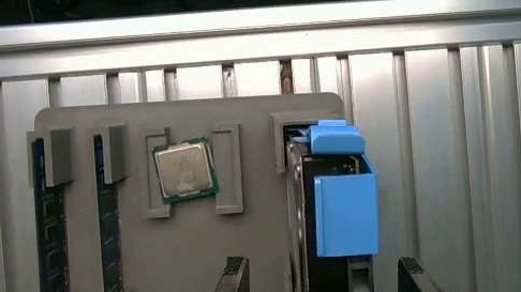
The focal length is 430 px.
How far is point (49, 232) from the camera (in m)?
0.264
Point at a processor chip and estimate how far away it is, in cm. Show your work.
Location: (183, 164)
Endpoints: (179, 143), (191, 196)
Apparent size = sqrt((191 - 179)**2 + (196 - 143)**2) = 54 px
Actual size ~ 3.5 cm
Distance = focal length * actual size / apparent size = 430 * 3.5 / 54 = 27.9 cm
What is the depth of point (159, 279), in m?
0.284
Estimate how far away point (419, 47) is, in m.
0.300
